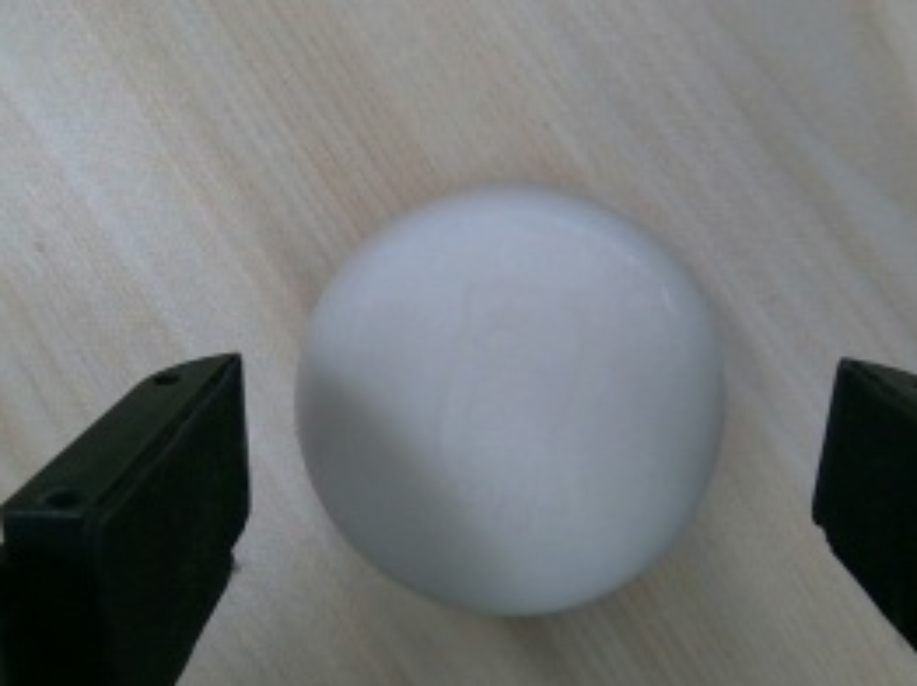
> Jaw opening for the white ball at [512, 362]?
about 6.1 centimeters
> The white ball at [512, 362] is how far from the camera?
about 10.9 centimeters
